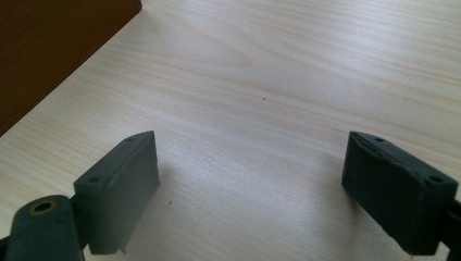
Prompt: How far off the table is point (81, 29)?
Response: approximately 0.7 inches

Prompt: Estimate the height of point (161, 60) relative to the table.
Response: approximately 0.0 inches

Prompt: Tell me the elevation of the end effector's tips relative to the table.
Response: approximately 1.1 inches

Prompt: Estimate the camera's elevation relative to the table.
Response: approximately 5.0 inches

